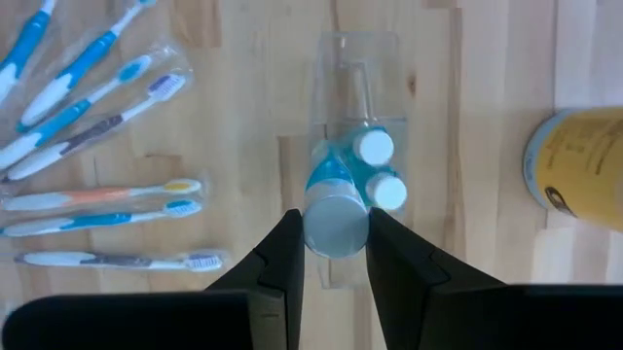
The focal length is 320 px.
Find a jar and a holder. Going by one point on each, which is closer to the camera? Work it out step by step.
Jar: pixel (576, 180), depth ≈ 26.3 cm
Holder: pixel (358, 107), depth ≈ 29.8 cm
Depths: 26.3 < 29.8
Closer: jar
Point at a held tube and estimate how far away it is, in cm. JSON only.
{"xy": [335, 222], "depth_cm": 10.2}
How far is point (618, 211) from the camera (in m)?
0.23
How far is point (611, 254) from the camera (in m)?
0.36
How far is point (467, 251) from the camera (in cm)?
34.3
